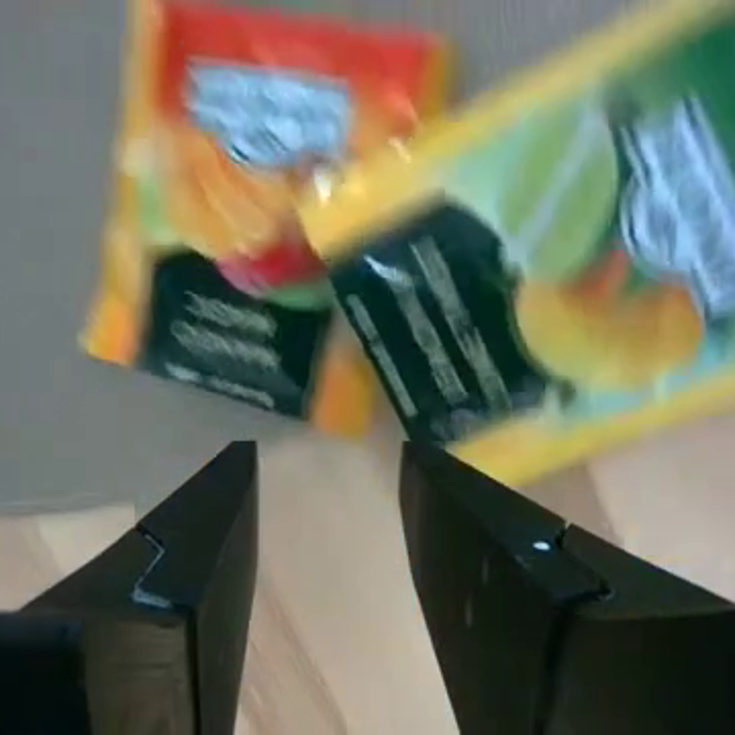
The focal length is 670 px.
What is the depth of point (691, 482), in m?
0.115
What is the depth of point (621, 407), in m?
0.113
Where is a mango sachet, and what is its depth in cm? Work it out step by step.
Location: (593, 282)
Endpoints: (509, 89), (655, 426)
Apparent span = √((655 - 509)² + (426 - 89)²) = 367 px
Physical span ≈ 6.2 cm
Depth = focal length × physical span / apparent span = 670 × 6.2 / 367 = 11.3 cm
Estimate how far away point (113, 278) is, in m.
0.143
